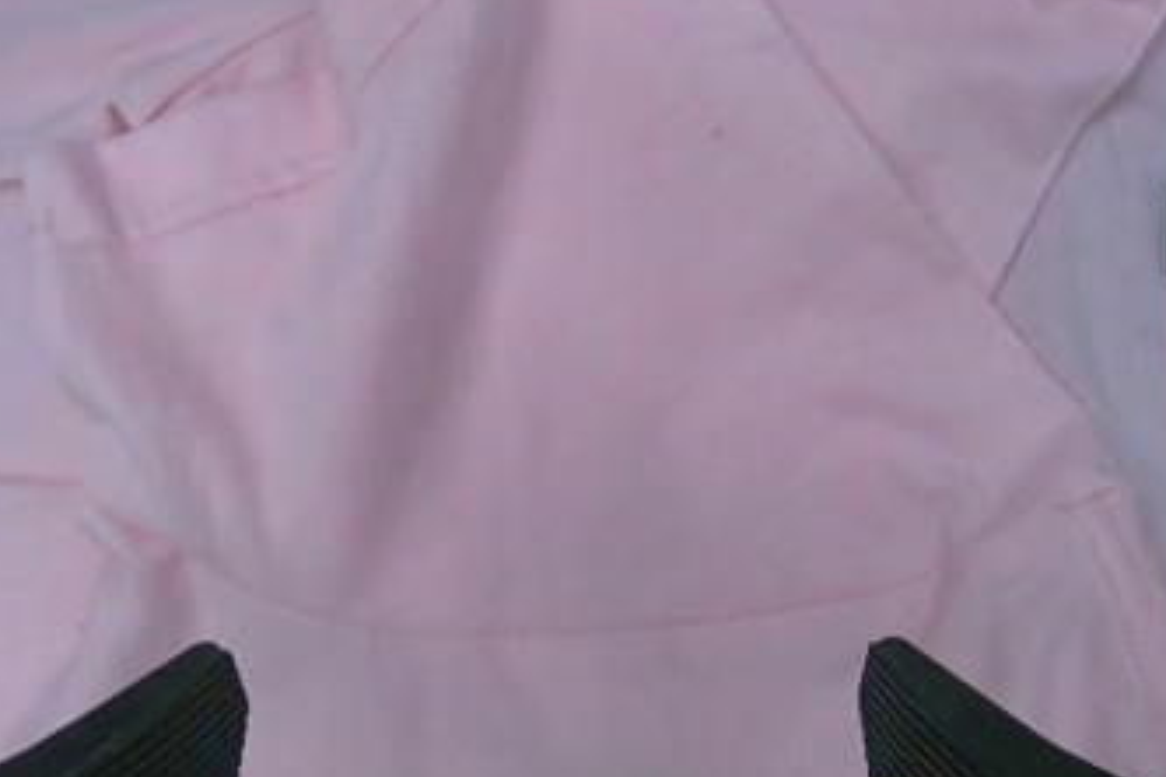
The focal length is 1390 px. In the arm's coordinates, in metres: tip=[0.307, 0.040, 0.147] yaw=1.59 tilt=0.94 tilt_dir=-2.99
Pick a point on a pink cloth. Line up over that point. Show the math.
Pink cloth: at (383, 232)
Going straight down, the gripper lands at: (692, 626)
Error right in the picture: about -0.064 m
Error up in the picture: about 0.083 m
Picture right, in the arm's axes = (cos(yaw), sin(yaw)) = (cos(1.59), sin(1.59)) = (-0.019, 1.000)
Picture up, in the arm's axes = (-sin(yaw), cos(yaw)) = (-1.000, -0.019)
Move = error right * picture right + error up * picture up = -0.064 * (-0.019, 1.000) + 0.083 * (-1.000, -0.019) = (-0.082, -0.066) m
Target = tip + move = (0.307, 0.040) + (-0.082, -0.066) = (0.225, -0.026) m
Length of the move = sqrt((-0.082)^2 + (-0.066)^2) = 0.105 m
Lined up to begin with (within 0.02 m)? 0.105 >= 0.02, so no
